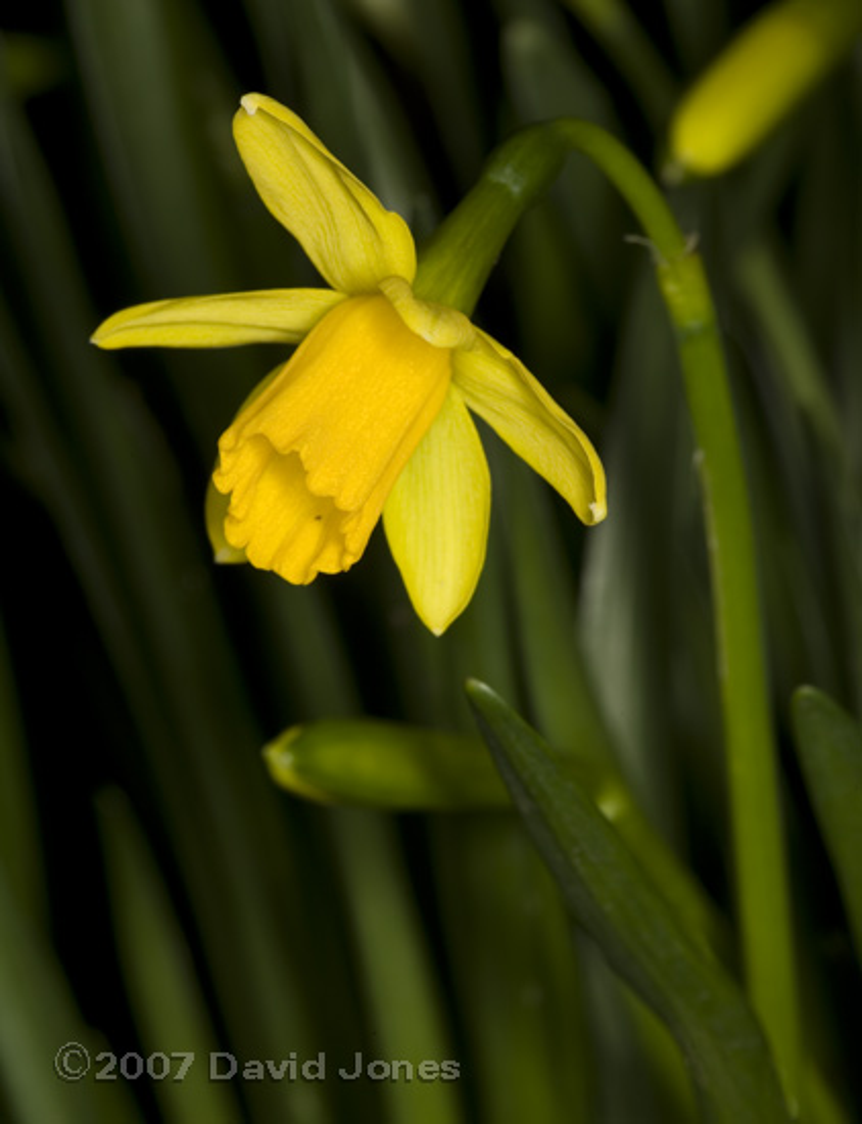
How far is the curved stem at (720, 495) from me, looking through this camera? The range from the camera to the curved stem at (720, 495) is 183 millimeters.
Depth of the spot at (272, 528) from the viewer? The spot at (272, 528) appears at a camera distance of 189 millimeters.
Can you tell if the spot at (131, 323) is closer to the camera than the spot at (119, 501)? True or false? true
